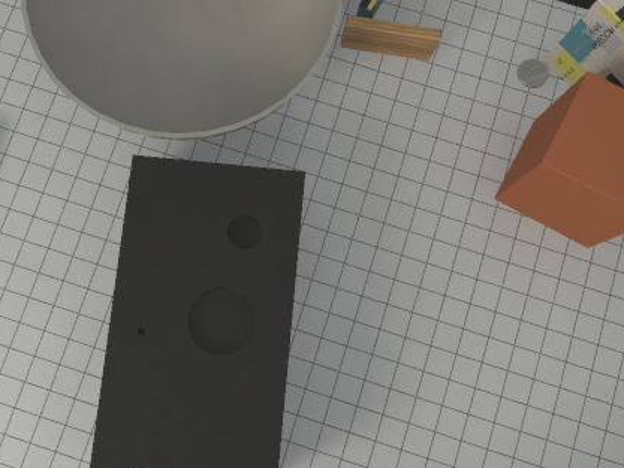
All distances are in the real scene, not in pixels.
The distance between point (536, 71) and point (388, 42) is 10.4 cm.
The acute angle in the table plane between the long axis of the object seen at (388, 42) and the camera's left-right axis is 8 degrees.
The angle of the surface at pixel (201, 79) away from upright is 88 degrees.
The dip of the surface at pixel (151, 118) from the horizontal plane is 45 degrees.
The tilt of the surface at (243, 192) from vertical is 90 degrees.
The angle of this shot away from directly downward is 14 degrees.
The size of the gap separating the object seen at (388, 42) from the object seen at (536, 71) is 6.0 cm.
